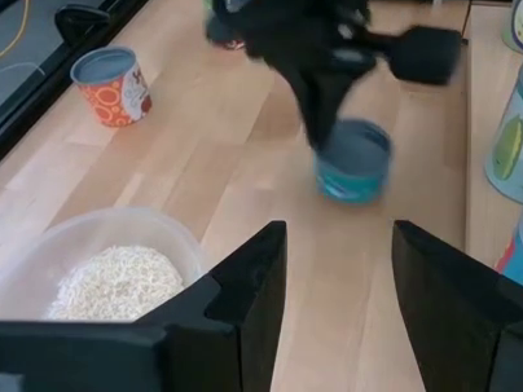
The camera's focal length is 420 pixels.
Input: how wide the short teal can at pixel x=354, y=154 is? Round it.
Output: 0.06 metres
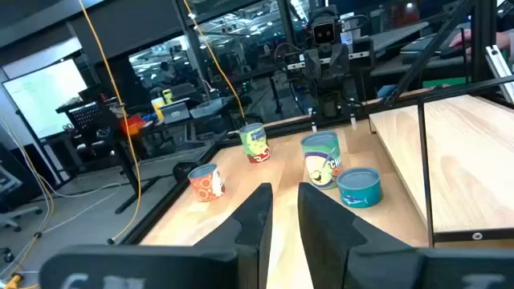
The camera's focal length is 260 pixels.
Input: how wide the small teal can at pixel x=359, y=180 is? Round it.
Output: 0.06 metres
